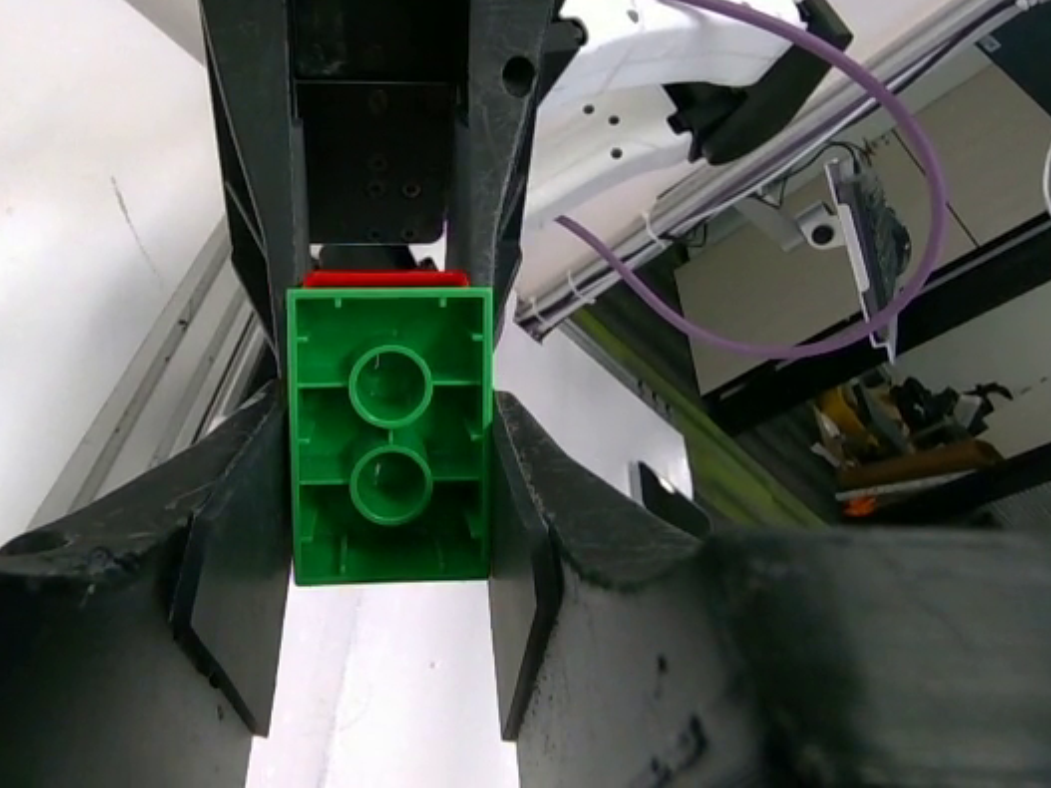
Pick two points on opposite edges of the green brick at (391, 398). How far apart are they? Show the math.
Physical size ≈ 4.7 cm
Edge pixels: (390, 291), (393, 580)
Apparent size = sqrt((393 - 390)^2 + (580 - 291)^2) = 289 px
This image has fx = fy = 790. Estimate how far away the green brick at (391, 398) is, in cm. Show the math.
Depth = focal length * physical size / apparent size = 790 * 4.7 / 289 = 12.8 cm
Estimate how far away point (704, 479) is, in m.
3.398
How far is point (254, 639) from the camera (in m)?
0.107
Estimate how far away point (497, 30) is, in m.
0.178
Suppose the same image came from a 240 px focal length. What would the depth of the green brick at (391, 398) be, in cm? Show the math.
Depth = focal length * physical size / apparent size = 240 * 4.7 / 289 = 3.9 cm
